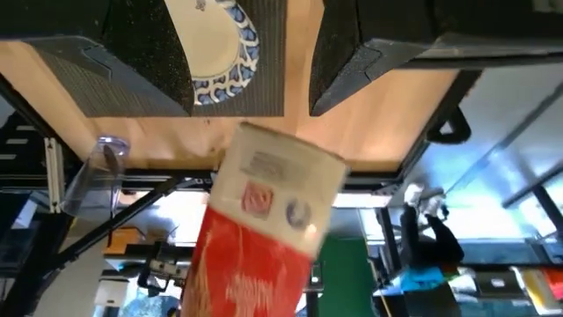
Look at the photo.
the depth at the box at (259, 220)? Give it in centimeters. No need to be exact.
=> About 13 cm
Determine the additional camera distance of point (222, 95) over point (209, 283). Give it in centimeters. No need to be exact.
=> About 30 cm
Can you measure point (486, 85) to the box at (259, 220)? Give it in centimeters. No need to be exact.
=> About 191 cm
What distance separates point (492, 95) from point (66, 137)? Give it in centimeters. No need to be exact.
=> About 200 cm
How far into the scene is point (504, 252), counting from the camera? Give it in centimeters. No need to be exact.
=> About 308 cm
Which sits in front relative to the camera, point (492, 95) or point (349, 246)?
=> Point (492, 95)
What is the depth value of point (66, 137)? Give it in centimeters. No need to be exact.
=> About 57 cm
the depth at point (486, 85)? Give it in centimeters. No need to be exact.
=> About 158 cm
